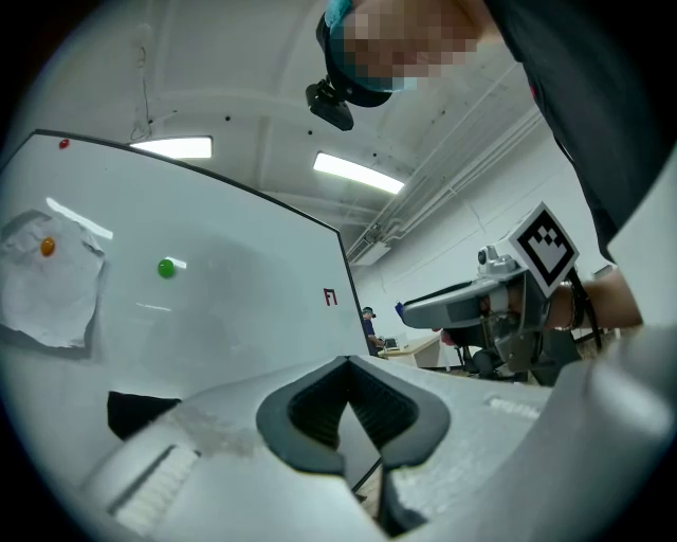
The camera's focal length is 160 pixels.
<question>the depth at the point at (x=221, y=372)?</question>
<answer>19.6 centimetres</answer>
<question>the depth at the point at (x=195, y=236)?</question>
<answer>24.5 centimetres</answer>
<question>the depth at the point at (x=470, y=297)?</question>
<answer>11.9 centimetres</answer>
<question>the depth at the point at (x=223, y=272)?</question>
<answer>26.9 centimetres</answer>
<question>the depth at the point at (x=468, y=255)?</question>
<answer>232.9 centimetres</answer>
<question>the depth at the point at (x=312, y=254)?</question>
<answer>49.8 centimetres</answer>
